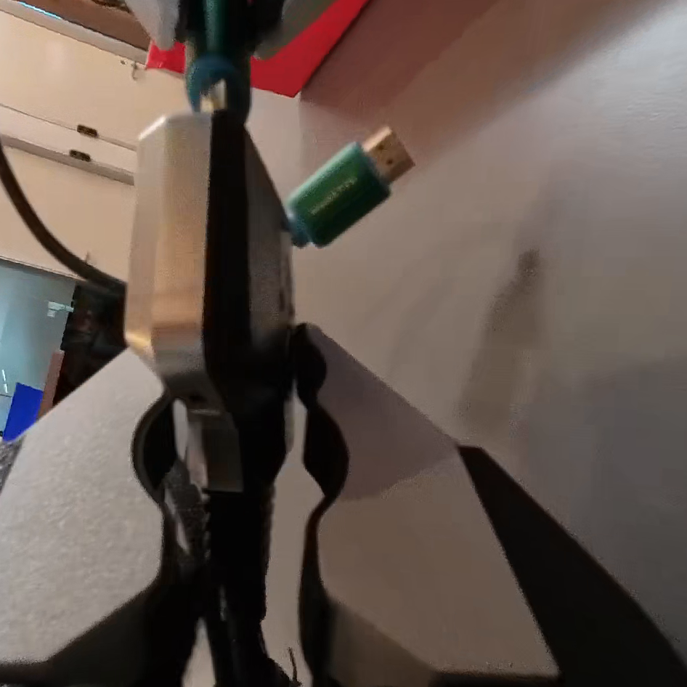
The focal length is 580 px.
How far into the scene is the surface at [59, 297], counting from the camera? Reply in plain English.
The surface at [59, 297] has a depth from the camera of 3.889 m.

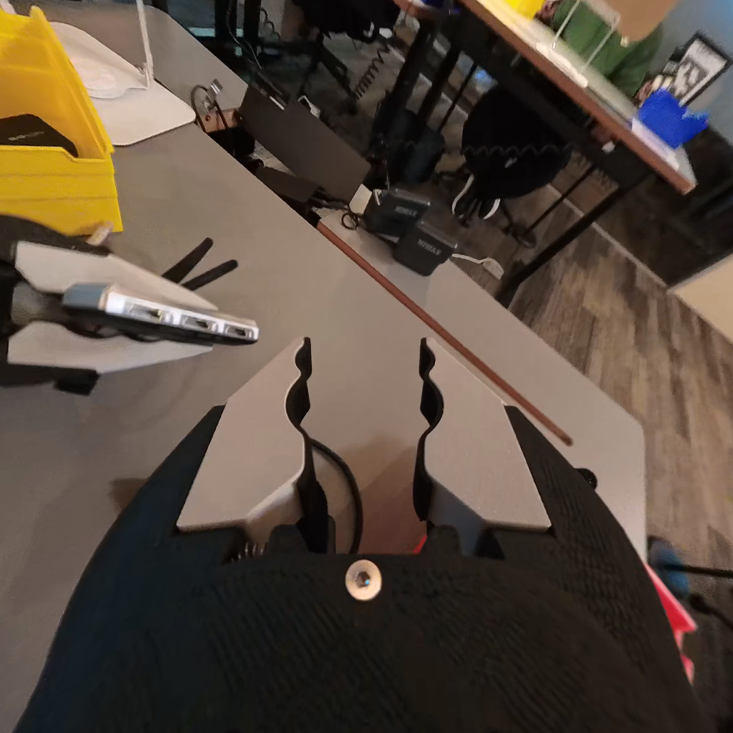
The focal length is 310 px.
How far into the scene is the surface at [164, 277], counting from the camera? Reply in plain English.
The surface at [164, 277] has a depth from the camera of 0.346 m.

